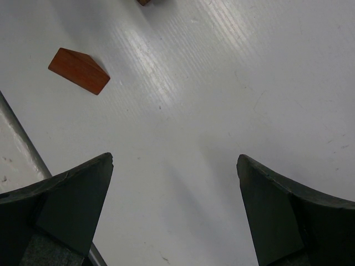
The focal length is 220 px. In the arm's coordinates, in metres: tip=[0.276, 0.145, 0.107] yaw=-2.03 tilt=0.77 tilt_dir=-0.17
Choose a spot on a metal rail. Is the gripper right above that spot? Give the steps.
Metal rail: at (22, 144)
Spot straight below the gripper: (200, 136)
Gap right in the picture ~ -0.259 m
Gap up in the picture ~ -0.022 m
Picture right, in the arm's axes = (cos(yaw), sin(yaw)) = (cos(-2.03), sin(-2.03)) = (-0.443, -0.896)
Picture up, in the arm's axes = (-sin(yaw), cos(yaw)) = (0.896, -0.443)
Move = gap right * picture right + gap up * picture up = -0.259 * (-0.443, -0.896) + (-0.022) * (0.896, -0.443) = (0.095, 0.242) m
Goal = tip + move = (0.276, 0.145) + (0.095, 0.242) = (0.371, 0.387) m
Length of the move = sqrt(0.095**2 + 0.242**2) = 0.260 m
Lined up (within 0.02 m)? 0.260 >= 0.02, so no
